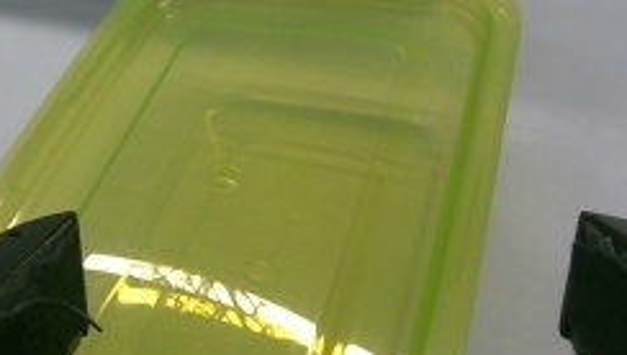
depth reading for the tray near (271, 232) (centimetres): 17
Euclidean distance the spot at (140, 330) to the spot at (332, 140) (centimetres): 9
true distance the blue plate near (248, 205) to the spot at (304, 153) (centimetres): blue plate not visible
